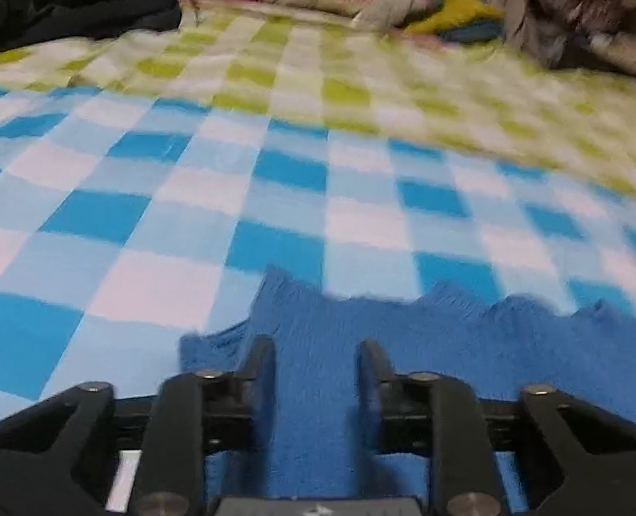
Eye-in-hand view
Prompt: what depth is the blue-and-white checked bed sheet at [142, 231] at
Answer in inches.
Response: 11.2 in.

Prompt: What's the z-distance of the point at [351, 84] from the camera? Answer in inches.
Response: 23.8 in.

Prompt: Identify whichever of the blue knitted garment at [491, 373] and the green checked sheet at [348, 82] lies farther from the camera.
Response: The green checked sheet.

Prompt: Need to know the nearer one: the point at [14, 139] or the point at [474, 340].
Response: The point at [474, 340].

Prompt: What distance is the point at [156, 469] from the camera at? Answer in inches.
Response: 2.7 in.

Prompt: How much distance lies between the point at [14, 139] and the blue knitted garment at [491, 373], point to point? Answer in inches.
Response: 14.3 in.

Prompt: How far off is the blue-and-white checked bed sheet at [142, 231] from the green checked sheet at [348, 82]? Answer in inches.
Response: 15.8 in.

